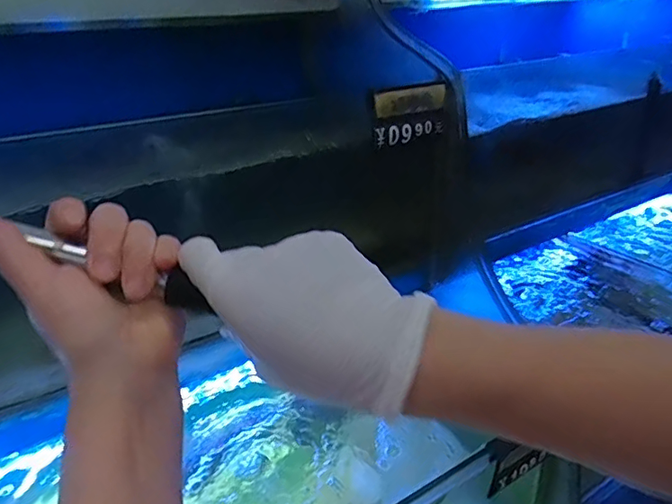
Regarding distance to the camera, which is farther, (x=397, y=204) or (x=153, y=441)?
(x=397, y=204)

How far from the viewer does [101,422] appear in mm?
250

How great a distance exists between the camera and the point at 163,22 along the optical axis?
0.697 meters

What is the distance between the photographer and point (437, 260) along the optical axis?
79.5 centimetres

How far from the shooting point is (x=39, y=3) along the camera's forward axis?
60.5 centimetres

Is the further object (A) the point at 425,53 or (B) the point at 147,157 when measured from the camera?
(A) the point at 425,53

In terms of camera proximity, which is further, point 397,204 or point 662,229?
point 662,229

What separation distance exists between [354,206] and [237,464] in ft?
1.334

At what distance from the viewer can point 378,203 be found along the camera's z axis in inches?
31.22

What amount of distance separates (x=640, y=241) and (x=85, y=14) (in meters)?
1.132

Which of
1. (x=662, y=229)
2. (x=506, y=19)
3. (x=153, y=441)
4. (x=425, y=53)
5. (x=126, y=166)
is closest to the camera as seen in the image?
(x=153, y=441)

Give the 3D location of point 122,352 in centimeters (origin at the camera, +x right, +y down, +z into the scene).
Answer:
(-11.0, 5.2, 26.6)

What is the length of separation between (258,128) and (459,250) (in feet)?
1.128

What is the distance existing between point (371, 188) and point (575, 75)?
0.408 m

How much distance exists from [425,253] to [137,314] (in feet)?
1.887

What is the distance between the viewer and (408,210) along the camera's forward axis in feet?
2.539

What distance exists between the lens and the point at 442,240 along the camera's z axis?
0.777m

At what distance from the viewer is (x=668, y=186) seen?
1053 millimetres

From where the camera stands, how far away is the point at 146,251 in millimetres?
282

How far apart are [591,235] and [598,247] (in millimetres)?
55

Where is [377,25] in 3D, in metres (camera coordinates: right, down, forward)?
(0.060, -0.329, 0.749)

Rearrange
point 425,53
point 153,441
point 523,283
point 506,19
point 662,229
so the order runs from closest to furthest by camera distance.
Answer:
point 153,441 → point 425,53 → point 506,19 → point 523,283 → point 662,229

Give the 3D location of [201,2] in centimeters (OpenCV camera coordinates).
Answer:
(-18.2, -33.9, 70.1)
